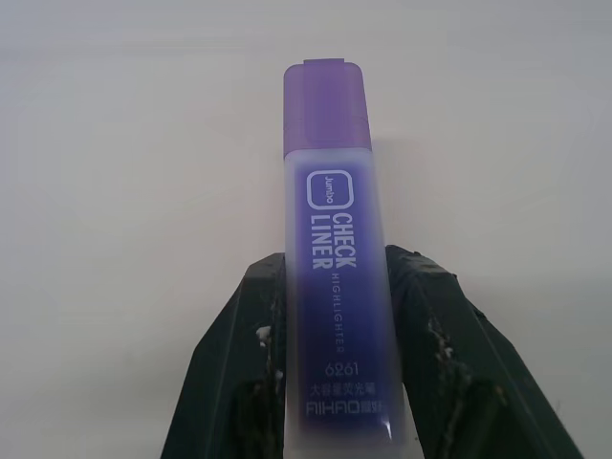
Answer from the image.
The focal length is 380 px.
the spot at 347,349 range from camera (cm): 7.7
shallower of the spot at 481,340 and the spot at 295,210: spot at 481,340
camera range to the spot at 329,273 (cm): 8.4
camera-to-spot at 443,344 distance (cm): 6.2
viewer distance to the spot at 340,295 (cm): 8.2
